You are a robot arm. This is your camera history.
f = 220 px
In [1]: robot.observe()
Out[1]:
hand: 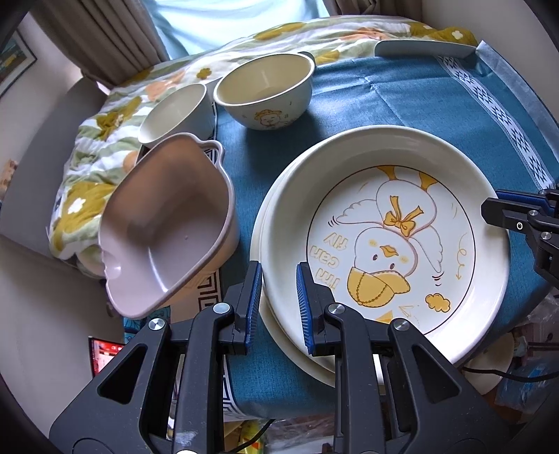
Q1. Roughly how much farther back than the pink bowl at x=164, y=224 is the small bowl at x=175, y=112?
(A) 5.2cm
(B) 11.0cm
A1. A

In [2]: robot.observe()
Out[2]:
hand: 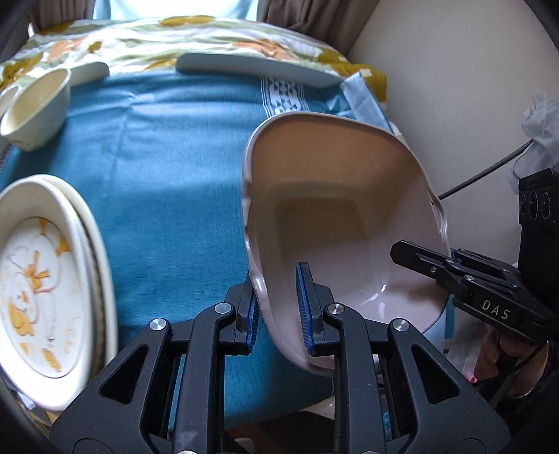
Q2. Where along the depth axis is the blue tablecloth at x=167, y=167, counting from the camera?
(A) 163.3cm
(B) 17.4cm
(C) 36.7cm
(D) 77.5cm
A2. B

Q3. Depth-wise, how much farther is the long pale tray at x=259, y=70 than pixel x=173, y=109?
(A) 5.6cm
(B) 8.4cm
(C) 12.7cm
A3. A

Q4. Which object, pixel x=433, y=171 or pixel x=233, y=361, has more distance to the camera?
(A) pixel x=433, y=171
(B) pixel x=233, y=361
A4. A

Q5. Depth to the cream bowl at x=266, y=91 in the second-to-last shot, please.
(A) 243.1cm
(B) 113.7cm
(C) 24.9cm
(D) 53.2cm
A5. C

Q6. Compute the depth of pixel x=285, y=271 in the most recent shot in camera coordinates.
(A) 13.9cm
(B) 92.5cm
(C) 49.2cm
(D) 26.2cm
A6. A

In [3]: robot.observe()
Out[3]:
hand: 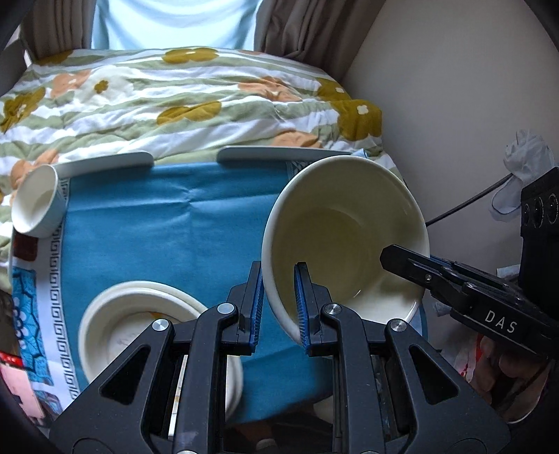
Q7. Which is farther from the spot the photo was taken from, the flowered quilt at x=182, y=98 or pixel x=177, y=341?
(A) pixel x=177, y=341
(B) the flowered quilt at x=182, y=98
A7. B

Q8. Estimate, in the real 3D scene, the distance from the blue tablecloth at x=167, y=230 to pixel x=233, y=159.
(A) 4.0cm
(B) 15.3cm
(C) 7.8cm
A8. B

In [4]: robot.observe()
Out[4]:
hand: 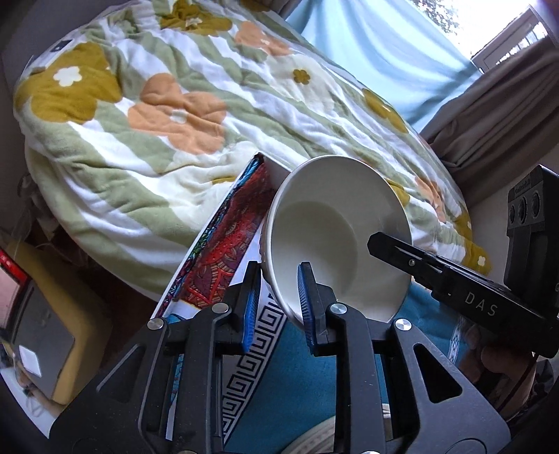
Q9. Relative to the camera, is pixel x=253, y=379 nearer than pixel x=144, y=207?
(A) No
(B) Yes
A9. B

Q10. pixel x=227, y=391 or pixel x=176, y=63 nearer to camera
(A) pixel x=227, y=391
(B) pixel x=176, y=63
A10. A

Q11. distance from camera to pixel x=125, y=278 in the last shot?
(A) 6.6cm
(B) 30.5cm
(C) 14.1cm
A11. B

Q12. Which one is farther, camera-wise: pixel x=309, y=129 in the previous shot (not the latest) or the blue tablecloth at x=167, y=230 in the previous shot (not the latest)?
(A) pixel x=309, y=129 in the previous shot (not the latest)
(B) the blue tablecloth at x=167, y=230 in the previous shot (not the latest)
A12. A

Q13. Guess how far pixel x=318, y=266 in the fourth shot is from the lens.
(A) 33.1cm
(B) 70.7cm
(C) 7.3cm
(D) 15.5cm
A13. D

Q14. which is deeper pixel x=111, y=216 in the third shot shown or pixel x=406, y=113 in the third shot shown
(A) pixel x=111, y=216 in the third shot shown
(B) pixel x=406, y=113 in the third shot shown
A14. B

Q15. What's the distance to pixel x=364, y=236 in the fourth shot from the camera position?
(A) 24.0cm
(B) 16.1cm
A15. B

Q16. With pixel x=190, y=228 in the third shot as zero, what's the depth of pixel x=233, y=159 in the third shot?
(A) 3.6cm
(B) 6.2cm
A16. B

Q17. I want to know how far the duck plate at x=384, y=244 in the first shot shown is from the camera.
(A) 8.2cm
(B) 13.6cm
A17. B

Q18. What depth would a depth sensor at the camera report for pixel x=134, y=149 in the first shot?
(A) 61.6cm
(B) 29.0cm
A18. A

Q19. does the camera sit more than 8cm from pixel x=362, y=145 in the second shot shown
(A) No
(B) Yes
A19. B

